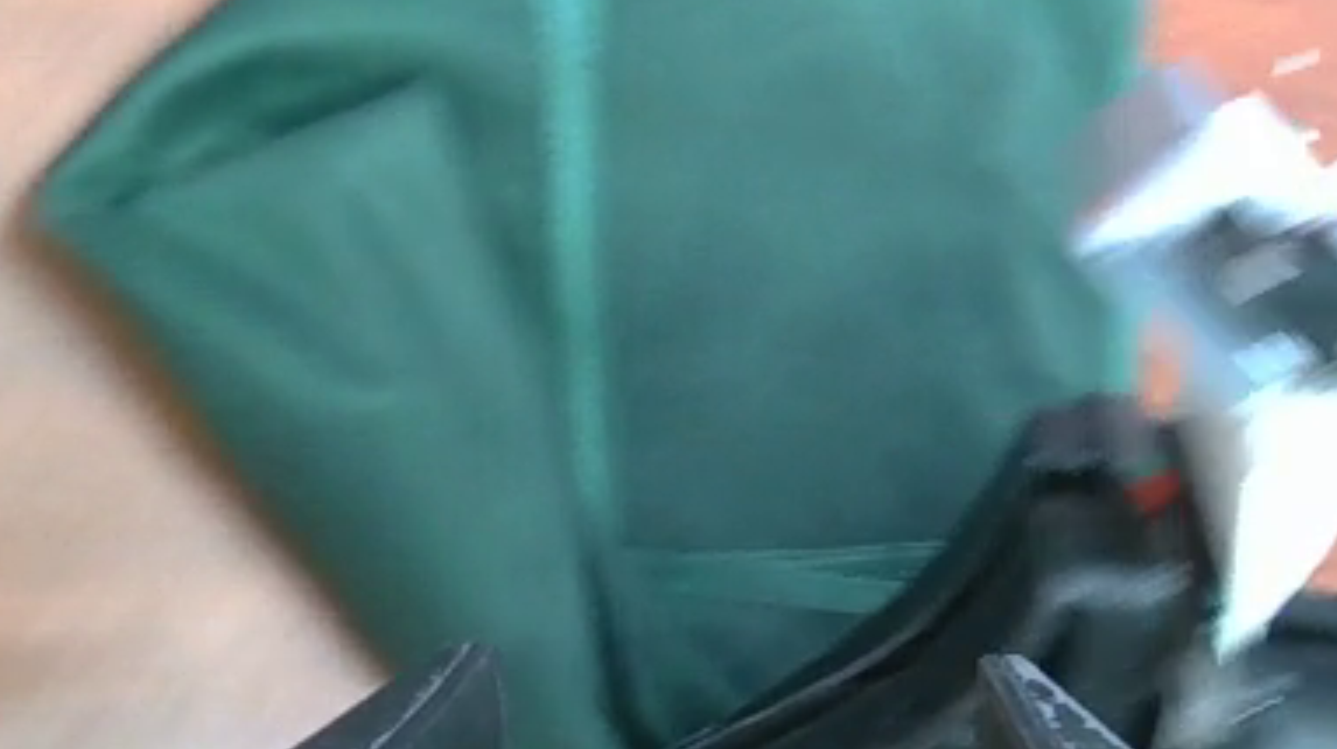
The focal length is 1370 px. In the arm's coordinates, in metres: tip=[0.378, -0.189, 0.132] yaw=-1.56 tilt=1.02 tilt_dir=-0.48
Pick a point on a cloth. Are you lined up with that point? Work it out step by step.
Cloth: pixel (589, 222)
Going straight down, the gripper lands at: (351, 597)
Gap right in the image ≈ 0.048 m
Gap up in the image ≈ 0.072 m
Image right, in the arm's axes = (cos(yaw), sin(yaw)) = (cos(-1.56), sin(-1.56)) = (0.011, -1.000)
Image up, in the arm's axes = (-sin(yaw), cos(yaw)) = (1.000, 0.011)
Move = gap right · image right + gap up · image up = 0.048 · (0.011, -1.000) + 0.072 · (1.000, 0.011) = (0.073, -0.047) m
New position = tip + move = (0.378, -0.189) + (0.073, -0.047) = (0.451, -0.236) m
Distance to move = √(0.073² + (-0.047)²) = 0.087 m
Lined up (within 0.02 m)? 0.087 ≥ 0.02, so no
